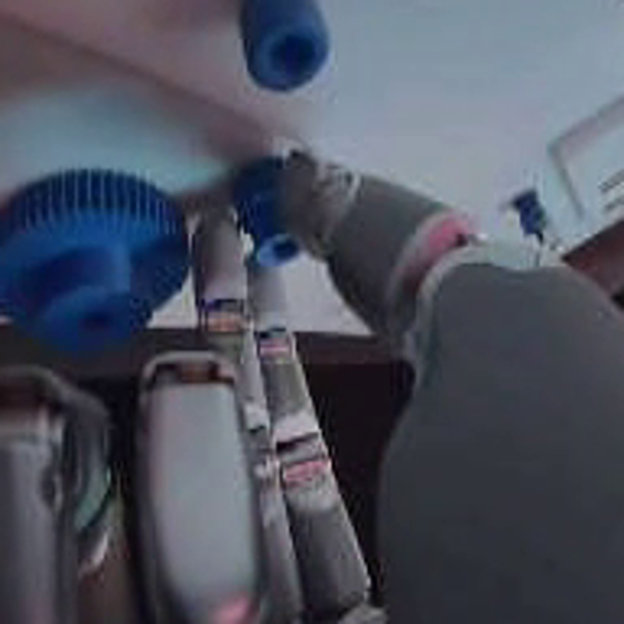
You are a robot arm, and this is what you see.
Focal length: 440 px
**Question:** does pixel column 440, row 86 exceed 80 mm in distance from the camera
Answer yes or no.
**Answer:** yes

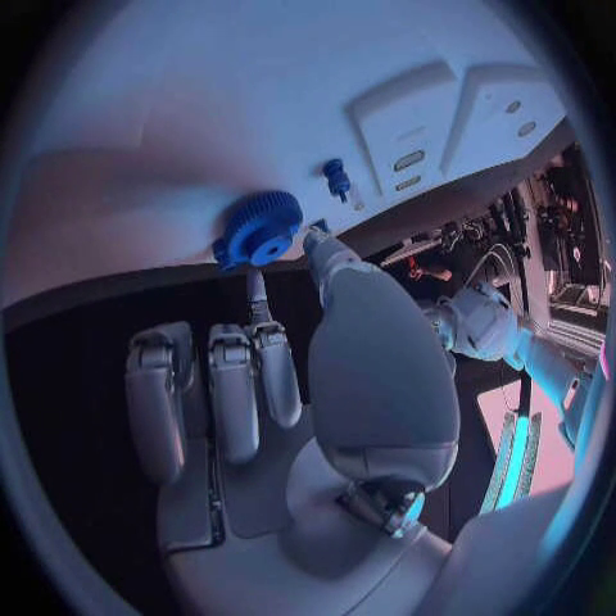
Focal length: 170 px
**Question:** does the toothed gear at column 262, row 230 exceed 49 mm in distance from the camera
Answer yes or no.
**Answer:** yes

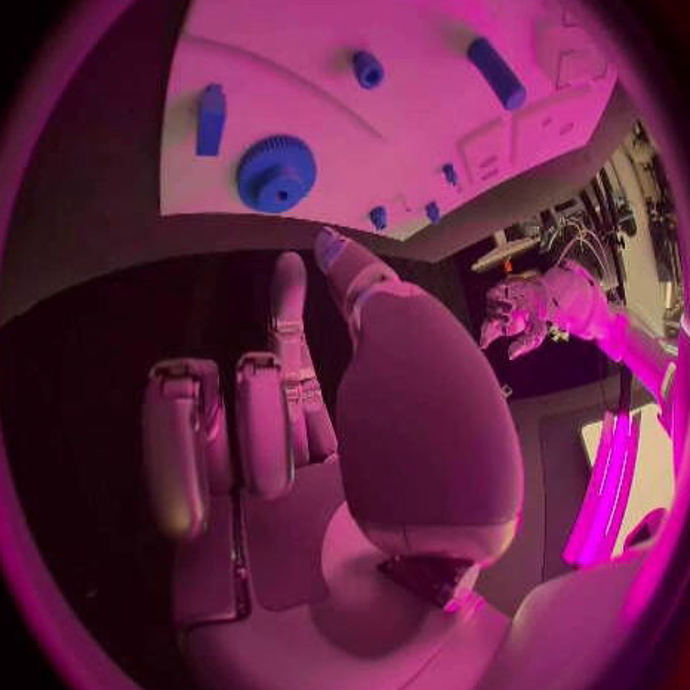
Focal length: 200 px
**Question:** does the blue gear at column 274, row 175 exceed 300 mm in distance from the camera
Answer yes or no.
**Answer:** no

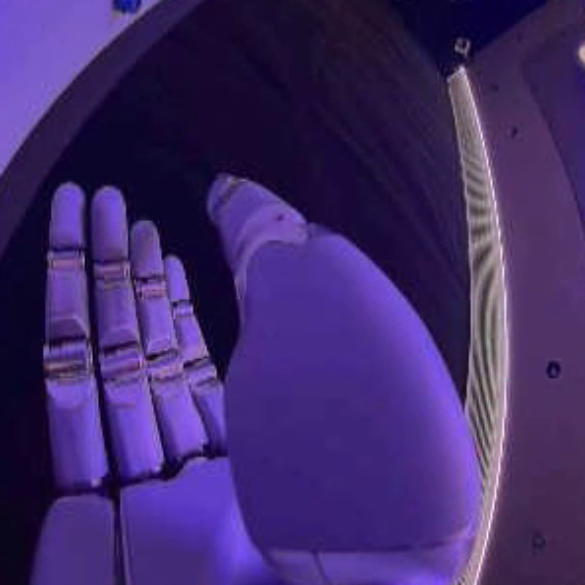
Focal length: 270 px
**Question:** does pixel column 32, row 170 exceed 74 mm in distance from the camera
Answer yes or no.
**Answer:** yes

